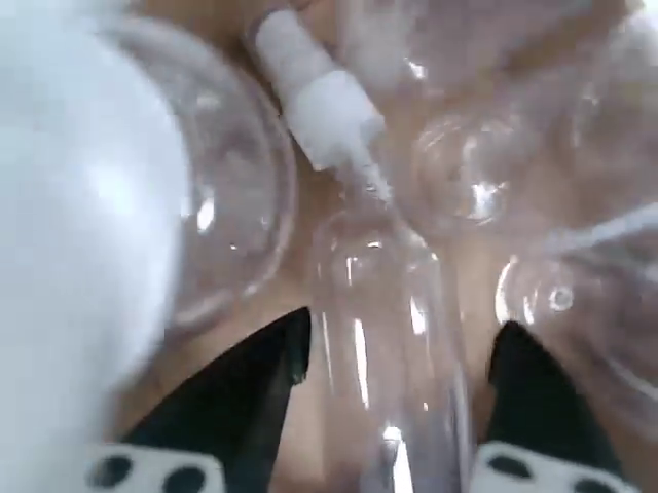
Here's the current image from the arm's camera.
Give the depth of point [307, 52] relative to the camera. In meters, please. 0.137 meters.
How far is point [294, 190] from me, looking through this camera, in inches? 6.1 inches.
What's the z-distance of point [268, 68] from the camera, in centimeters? 14.2 centimeters.
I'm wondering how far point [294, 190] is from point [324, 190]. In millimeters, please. 10 millimeters.
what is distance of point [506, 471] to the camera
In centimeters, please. 7.4 centimeters.
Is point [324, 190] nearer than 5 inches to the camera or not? No.
